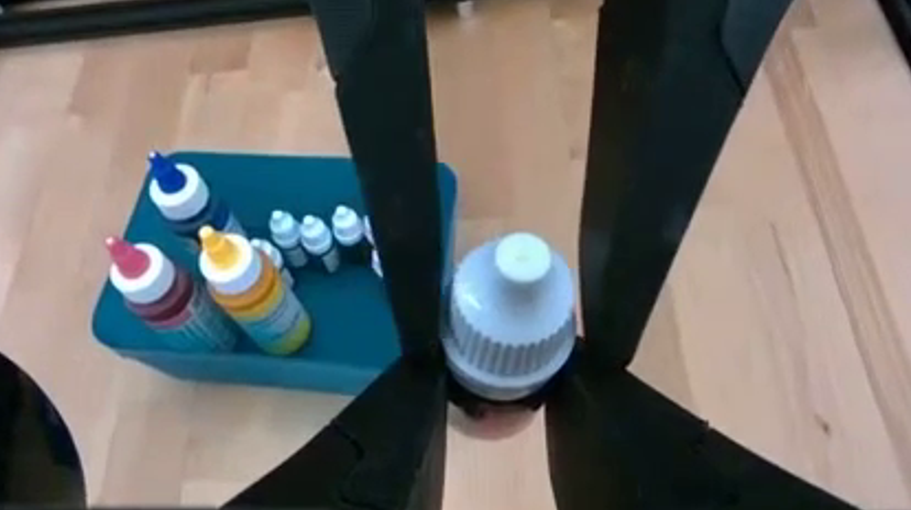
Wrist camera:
Q: To pick up the white ribbed cap at pixel 507,339, how wide is it across?
A: about 1.5 centimeters
Q: Length of the straight line joining the white ribbed cap at pixel 507,339 and the teal box at pixel 262,183?
A: about 36.1 centimeters
